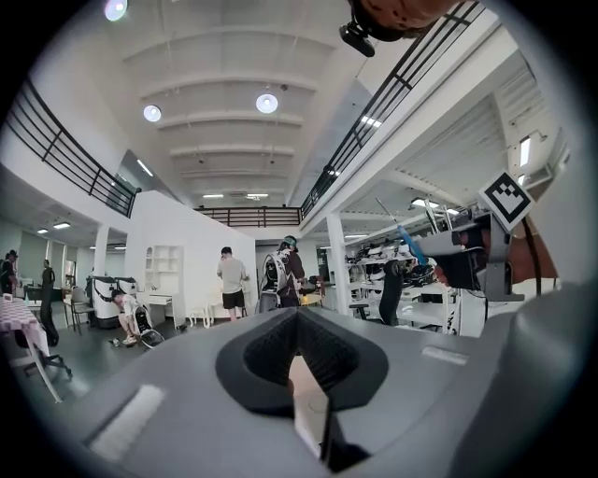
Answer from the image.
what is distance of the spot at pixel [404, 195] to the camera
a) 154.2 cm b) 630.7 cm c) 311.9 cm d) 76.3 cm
c

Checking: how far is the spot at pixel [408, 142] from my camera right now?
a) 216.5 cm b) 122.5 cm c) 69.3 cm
b

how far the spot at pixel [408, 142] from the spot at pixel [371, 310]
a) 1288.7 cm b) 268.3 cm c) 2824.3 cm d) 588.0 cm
b

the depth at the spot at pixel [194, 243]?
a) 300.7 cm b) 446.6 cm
a

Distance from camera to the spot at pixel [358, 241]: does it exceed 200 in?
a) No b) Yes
a

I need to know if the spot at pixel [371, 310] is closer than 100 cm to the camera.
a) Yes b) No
b

